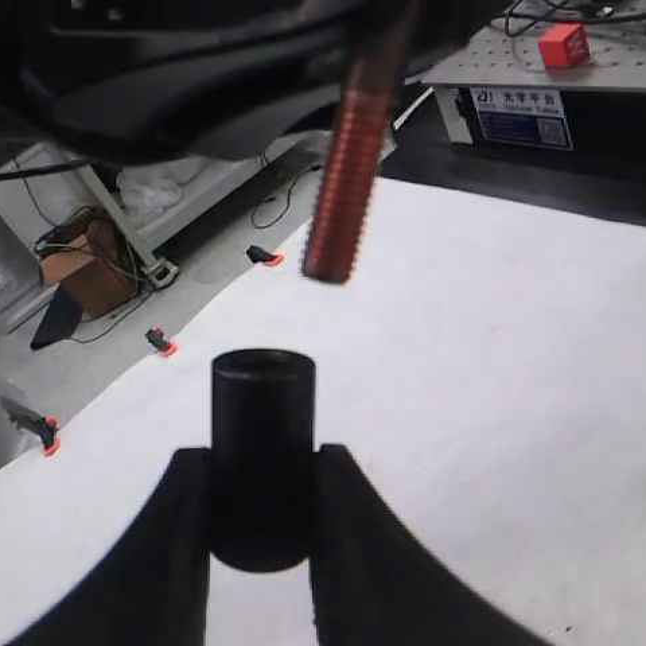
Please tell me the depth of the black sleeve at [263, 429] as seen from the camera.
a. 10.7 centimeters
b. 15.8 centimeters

a. 10.7 centimeters

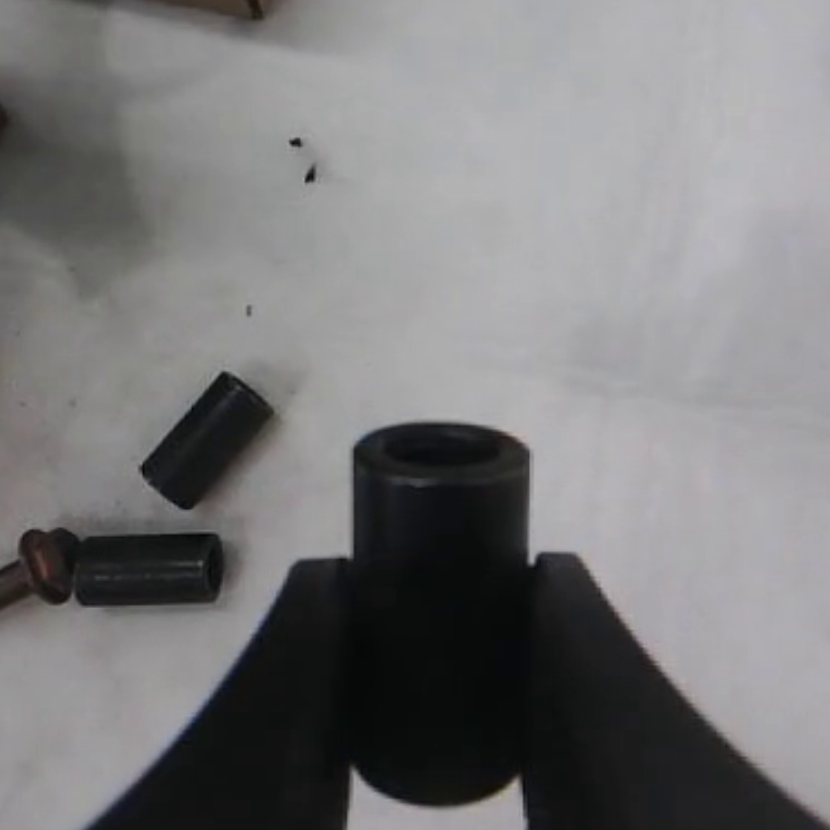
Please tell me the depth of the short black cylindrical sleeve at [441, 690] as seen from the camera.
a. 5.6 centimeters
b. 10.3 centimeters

b. 10.3 centimeters

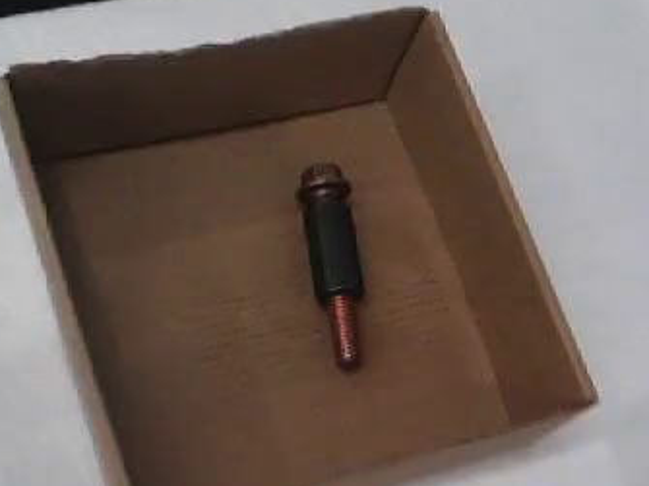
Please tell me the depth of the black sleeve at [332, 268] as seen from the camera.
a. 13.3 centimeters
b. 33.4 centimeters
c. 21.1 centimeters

b. 33.4 centimeters

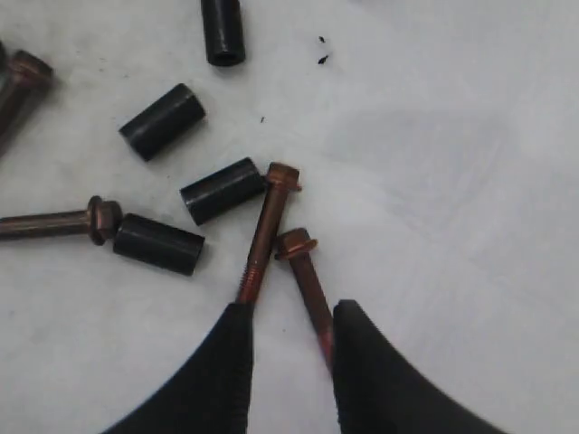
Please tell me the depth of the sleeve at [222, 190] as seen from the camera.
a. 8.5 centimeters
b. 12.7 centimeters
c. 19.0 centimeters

c. 19.0 centimeters

